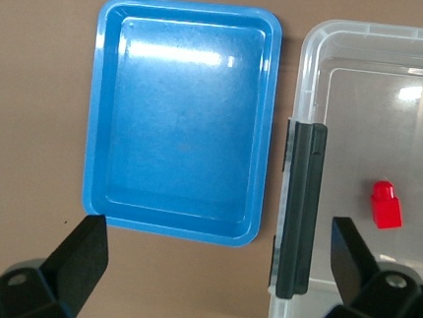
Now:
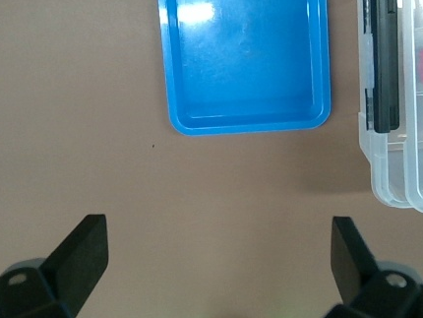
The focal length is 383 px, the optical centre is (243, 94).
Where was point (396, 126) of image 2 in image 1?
[304, 291]
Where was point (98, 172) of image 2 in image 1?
[2, 238]
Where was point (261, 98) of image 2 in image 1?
[187, 197]
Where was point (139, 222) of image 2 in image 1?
hidden
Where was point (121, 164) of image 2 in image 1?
[27, 235]
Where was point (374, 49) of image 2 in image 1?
[288, 194]
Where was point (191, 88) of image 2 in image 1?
[115, 169]
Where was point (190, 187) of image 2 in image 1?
hidden
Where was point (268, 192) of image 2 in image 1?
[177, 304]
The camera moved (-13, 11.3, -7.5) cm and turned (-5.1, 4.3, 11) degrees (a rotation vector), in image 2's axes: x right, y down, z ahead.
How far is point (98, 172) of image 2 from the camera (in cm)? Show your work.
Same point in image 1: (2, 238)
Lens distortion: small
With the camera's turn undone = (2, 238) rotated by (5.1, -4.3, -11) degrees = (-1, 252)
Shift in x = -1 − 98 = -99 px
Pixels from centre = -1 − 243 = -244 px
Depth = (focal length × move right − pixels from centre × move ahead) ÷ shift = (383 × (-13) − (-244) × (-7.5)) ÷ (-99) = (-4979 − 1830) ÷ (-99) = -6809 ÷ (-99) = 68.8 cm
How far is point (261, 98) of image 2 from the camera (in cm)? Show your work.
Same point in image 1: (187, 197)
Lens distortion: small
With the camera's turn undone = (187, 197) rotated by (5.1, -4.3, -11) degrees = (176, 174)
Shift in x = 176 − 261 = -85 px
Pixels from centre = 176 − 243 = -67 px
Depth = (focal length × move right − pixels from centre × move ahead) ÷ shift = (383 × (-13) − (-67) × (-7.5)) ÷ (-85) = (-4979 − 502.5) ÷ (-85) = -5481.5 ÷ (-85) = 64.5 cm
